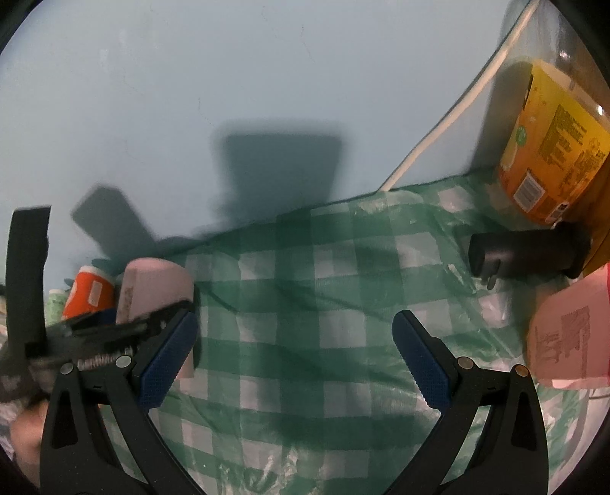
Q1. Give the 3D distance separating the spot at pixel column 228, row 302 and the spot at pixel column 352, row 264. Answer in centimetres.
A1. 11.2 cm

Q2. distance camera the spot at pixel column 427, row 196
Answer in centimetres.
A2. 18.7 cm

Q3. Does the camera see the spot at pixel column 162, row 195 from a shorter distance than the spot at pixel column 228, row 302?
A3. yes

